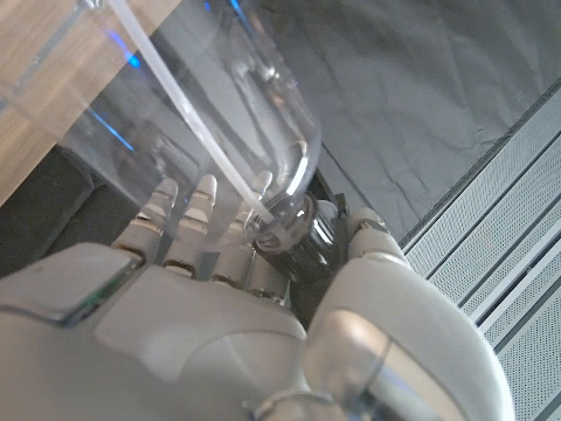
point (x=321, y=111) depth: 64cm
nearest to cam (point (x=534, y=154)|point (x=538, y=335)): point (x=538, y=335)
closest to lens, point (x=416, y=142) or point (x=56, y=228): point (x=56, y=228)
distance camera to point (x=427, y=133): 78cm
